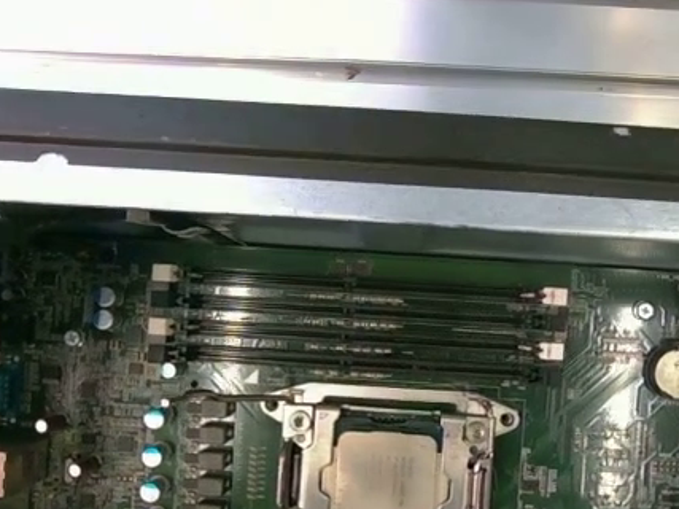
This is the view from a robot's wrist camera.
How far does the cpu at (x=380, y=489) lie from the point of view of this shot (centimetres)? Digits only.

24.0

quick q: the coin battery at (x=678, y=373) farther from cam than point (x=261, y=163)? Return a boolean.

True

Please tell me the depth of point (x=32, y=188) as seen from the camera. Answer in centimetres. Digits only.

11.1

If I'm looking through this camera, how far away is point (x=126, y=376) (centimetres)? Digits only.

26.2

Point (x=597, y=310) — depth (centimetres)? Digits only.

24.6

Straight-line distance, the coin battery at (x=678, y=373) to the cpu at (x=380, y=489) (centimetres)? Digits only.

12.6

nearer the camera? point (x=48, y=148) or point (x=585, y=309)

point (x=48, y=148)

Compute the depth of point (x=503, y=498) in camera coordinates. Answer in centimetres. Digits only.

24.2

